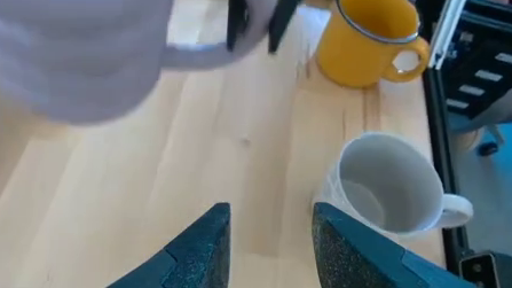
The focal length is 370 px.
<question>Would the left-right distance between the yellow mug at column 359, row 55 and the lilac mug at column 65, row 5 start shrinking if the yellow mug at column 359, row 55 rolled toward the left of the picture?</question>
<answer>Yes</answer>
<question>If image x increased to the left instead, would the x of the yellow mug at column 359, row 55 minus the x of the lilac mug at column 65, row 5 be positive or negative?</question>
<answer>Negative</answer>
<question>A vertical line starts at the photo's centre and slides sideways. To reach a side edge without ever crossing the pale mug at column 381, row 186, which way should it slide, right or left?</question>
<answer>Left</answer>
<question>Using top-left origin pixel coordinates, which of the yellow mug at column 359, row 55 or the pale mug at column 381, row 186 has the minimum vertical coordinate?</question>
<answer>The yellow mug</answer>
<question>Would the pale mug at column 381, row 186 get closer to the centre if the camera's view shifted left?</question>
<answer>No</answer>
